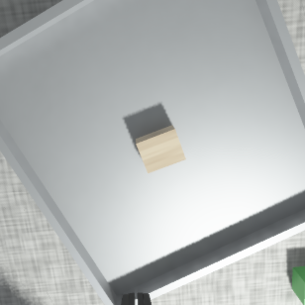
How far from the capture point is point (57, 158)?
0.909ft

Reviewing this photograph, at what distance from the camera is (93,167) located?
0.281 m

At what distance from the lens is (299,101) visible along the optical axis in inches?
10.57

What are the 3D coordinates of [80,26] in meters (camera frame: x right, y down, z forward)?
(-0.054, -0.095, 0.252)

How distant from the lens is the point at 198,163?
0.286 meters

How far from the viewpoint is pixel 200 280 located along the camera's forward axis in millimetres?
321

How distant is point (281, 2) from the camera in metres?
0.261

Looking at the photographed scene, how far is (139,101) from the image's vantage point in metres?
0.269

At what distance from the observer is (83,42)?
0.836 feet

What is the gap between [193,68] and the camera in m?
0.266
